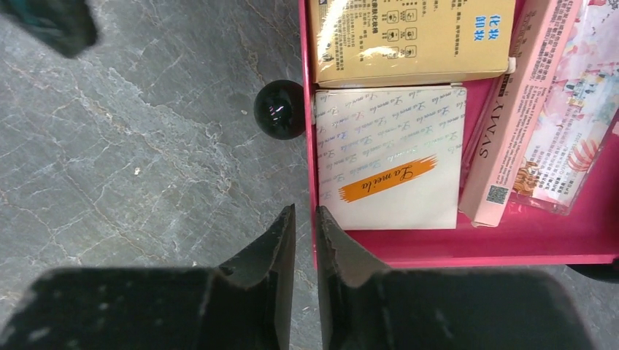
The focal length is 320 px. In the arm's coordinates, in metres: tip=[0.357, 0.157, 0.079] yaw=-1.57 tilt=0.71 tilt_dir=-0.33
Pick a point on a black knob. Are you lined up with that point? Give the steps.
Black knob: at (279, 109)
Going straight down, the gripper lands at: (277, 178)
Error right in the image ≈ -0.007 m
Error up in the image ≈ 0.047 m
Image right, in the arm's axes = (cos(yaw), sin(yaw)) = (cos(-1.57), sin(-1.57)) = (0.001, -1.000)
Image up, in the arm's axes = (-sin(yaw), cos(yaw)) = (1.000, 0.001)
Move = error right × image right + error up × image up = -0.007 × (0.001, -1.000) + 0.047 × (1.000, 0.001) = (0.047, 0.007) m
Goal = tip + move = (0.357, 0.157) + (0.047, 0.007) = (0.404, 0.164) m
Distance to move = √(0.047² + 0.007²) = 0.048 m
Lined up (within 0.02 m)? 0.048 ≥ 0.02, so no
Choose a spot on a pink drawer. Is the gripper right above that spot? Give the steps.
Pink drawer: at (312, 153)
Going straight down, the gripper lands at: (277, 178)
Error right in the image ≈ 0.006 m
Error up in the image ≈ 0.026 m
Image right, in the arm's axes = (cos(yaw), sin(yaw)) = (cos(-1.57), sin(-1.57)) = (0.001, -1.000)
Image up, in the arm's axes = (-sin(yaw), cos(yaw)) = (1.000, 0.001)
Move = error right × image right + error up × image up = 0.006 × (0.001, -1.000) + 0.026 × (1.000, 0.001) = (0.026, -0.006) m
Goal = tip + move = (0.357, 0.157) + (0.026, -0.006) = (0.383, 0.151) m
Distance to move = √(0.026² + (-0.006)²) = 0.027 m
Lined up (within 0.02 m)? 0.027 ≥ 0.02, so no
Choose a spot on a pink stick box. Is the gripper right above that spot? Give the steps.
Pink stick box: at (514, 124)
Going straight down, the gripper lands at: (277, 178)
Error right in the image ≈ 0.095 m
Error up in the image ≈ 0.041 m
Image right, in the arm's axes = (cos(yaw), sin(yaw)) = (cos(-1.57), sin(-1.57)) = (0.001, -1.000)
Image up, in the arm's axes = (-sin(yaw), cos(yaw)) = (1.000, 0.001)
Move = error right × image right + error up × image up = 0.095 × (0.001, -1.000) + 0.041 × (1.000, 0.001) = (0.041, -0.095) m
Goal = tip + move = (0.357, 0.157) + (0.041, -0.095) = (0.398, 0.062) m
Distance to move = √(0.041² + (-0.095)²) = 0.103 m
Lined up (within 0.02 m)? 0.103 ≥ 0.02, so no
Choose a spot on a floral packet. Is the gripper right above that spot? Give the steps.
Floral packet: at (577, 109)
Going straight down, the gripper lands at: (277, 178)
Error right in the image ≈ 0.139 m
Error up in the image ≈ 0.047 m
Image right, in the arm's axes = (cos(yaw), sin(yaw)) = (cos(-1.57), sin(-1.57)) = (0.001, -1.000)
Image up, in the arm's axes = (-sin(yaw), cos(yaw)) = (1.000, 0.001)
Move = error right × image right + error up × image up = 0.139 × (0.001, -1.000) + 0.047 × (1.000, 0.001) = (0.047, -0.139) m
Goal = tip + move = (0.357, 0.157) + (0.047, -0.139) = (0.404, 0.018) m
Distance to move = √(0.047² + (-0.139)²) = 0.147 m
Lined up (within 0.02 m)? 0.147 ≥ 0.02, so no
